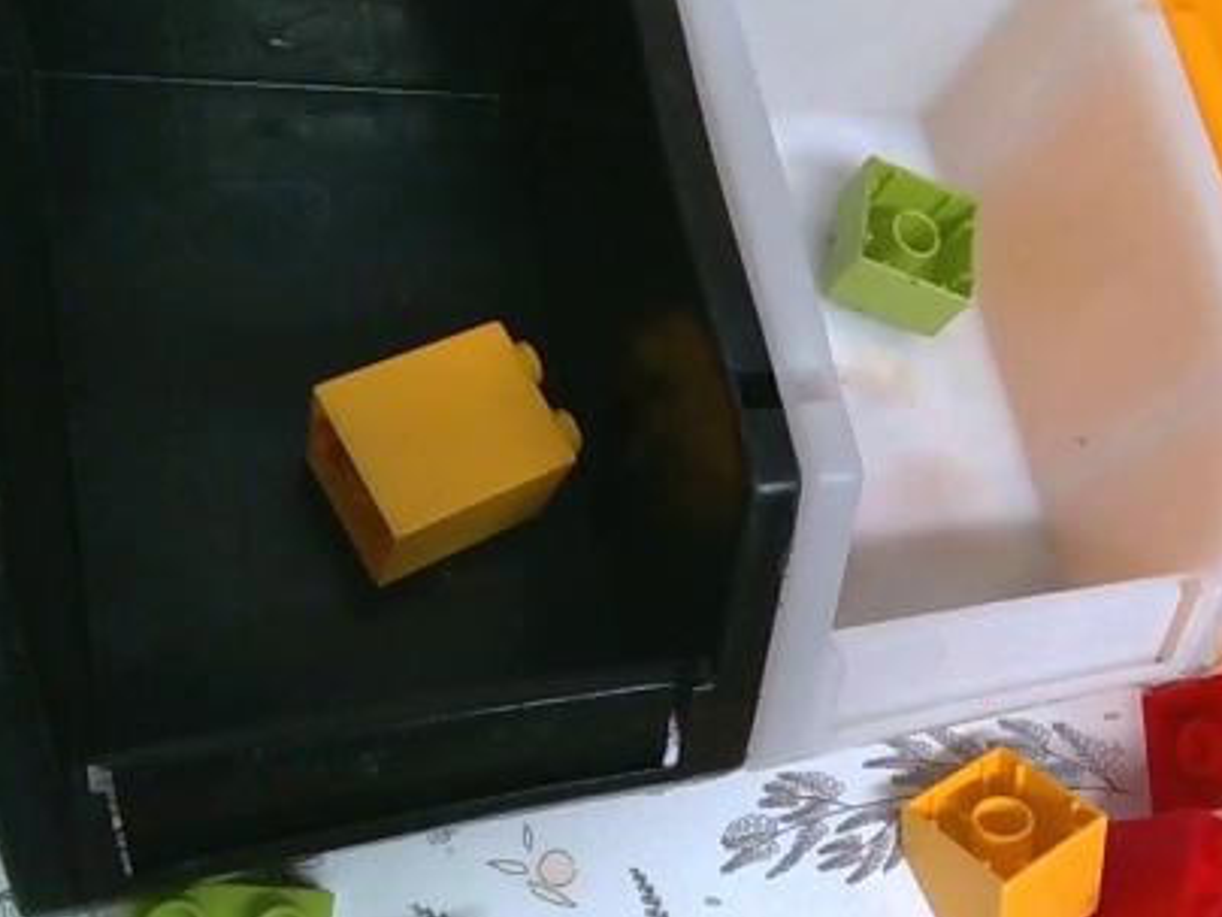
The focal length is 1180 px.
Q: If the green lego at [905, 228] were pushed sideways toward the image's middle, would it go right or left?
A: left
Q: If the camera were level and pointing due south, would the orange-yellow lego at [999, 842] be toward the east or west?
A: west
